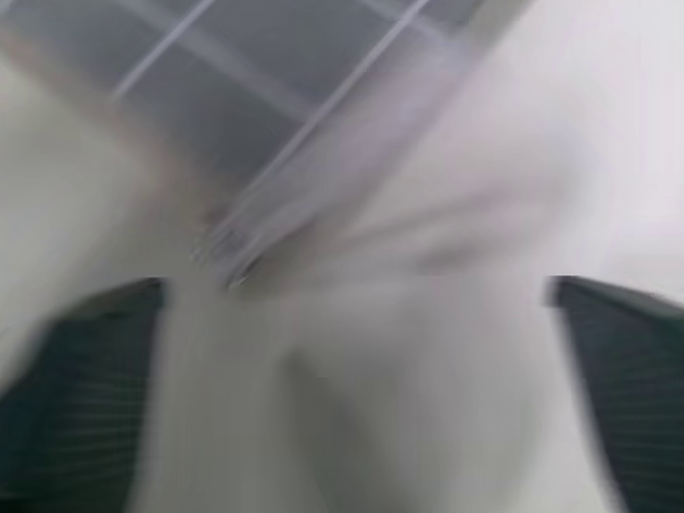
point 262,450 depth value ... 114 mm.
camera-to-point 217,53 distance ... 126 mm.
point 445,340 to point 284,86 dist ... 58 mm.
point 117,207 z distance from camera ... 137 mm.
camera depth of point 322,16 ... 131 mm.
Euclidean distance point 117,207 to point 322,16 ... 61 mm.
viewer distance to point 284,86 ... 123 mm.
